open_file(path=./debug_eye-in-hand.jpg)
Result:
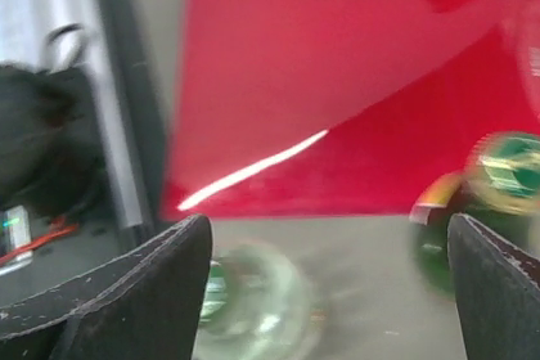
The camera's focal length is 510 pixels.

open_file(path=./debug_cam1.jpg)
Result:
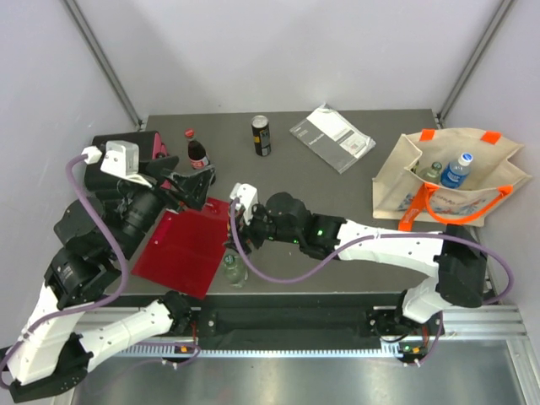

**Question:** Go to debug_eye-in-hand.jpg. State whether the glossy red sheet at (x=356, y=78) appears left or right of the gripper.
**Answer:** right

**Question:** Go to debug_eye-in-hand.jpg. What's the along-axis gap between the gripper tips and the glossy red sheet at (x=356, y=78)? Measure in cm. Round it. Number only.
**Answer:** 22

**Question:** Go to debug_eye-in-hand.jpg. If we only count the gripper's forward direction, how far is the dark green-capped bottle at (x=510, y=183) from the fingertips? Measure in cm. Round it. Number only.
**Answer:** 2

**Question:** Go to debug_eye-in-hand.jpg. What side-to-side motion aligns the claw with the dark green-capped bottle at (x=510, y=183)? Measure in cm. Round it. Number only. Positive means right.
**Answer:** 6

